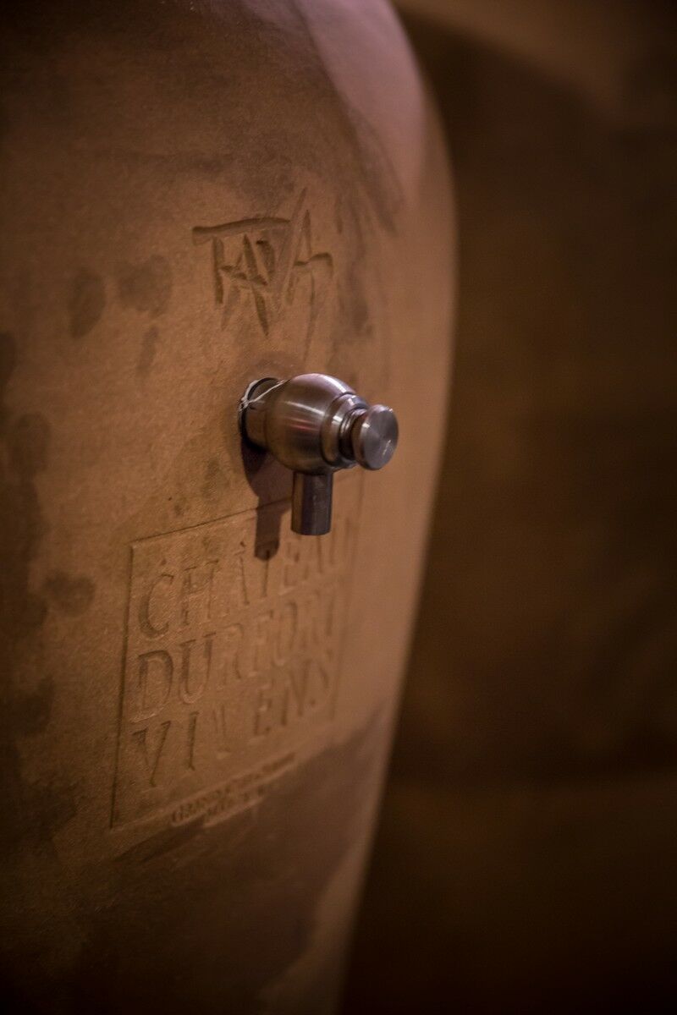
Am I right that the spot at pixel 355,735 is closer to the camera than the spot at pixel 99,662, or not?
no

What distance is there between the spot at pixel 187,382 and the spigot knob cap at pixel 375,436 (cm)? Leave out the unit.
7.7

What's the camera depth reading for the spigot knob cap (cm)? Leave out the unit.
59.6

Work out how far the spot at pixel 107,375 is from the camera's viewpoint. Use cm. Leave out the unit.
57.4

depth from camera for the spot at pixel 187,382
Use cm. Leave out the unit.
60.1

